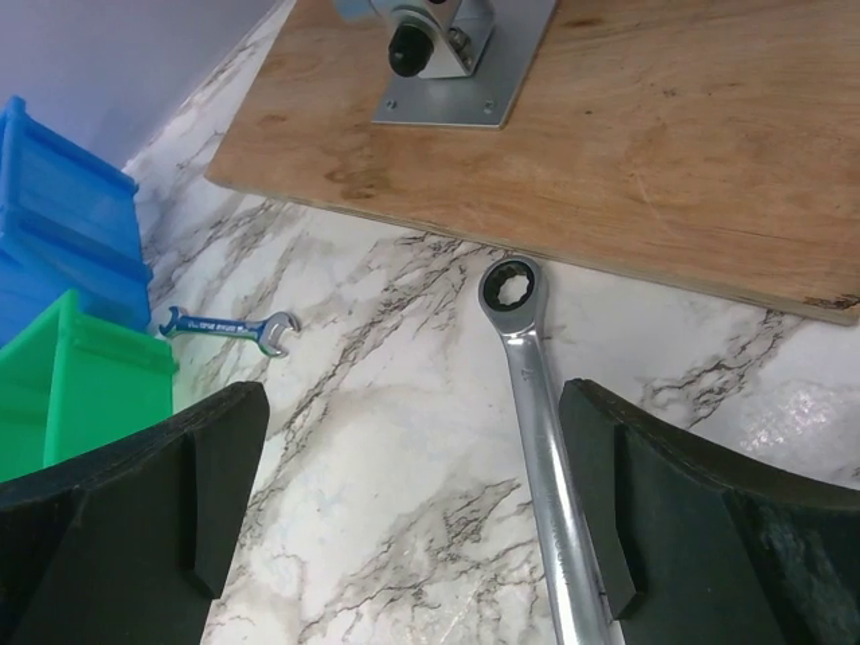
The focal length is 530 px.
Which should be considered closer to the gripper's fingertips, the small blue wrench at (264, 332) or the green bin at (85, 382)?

small blue wrench

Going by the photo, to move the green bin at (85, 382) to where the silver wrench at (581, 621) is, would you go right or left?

right

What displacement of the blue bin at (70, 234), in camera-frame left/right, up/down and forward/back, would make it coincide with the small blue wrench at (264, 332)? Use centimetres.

16.5 right, 7.3 down and 5.5 back

